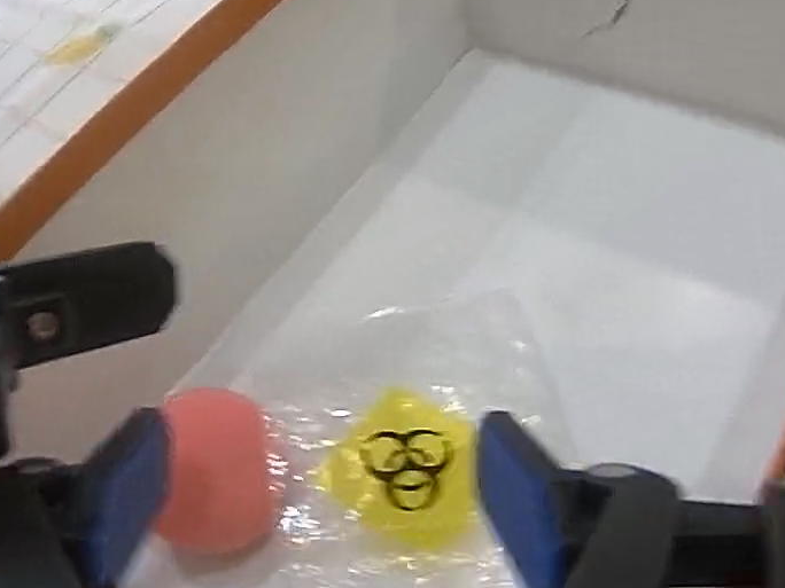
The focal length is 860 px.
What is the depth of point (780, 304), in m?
0.273
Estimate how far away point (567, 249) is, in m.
0.318
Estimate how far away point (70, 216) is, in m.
0.259
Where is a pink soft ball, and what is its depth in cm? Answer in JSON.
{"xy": [226, 493], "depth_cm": 25.0}
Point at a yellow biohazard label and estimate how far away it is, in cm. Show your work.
Position in the image: (405, 472)
Edge pixels: (376, 530), (440, 407)
Span in the image = √((440 - 376)² + (530 - 407)²) = 139 px
Real span ≈ 4.4 cm
Depth = focal length × real span / span in the image = 860 × 4.4 / 139 = 27.2 cm
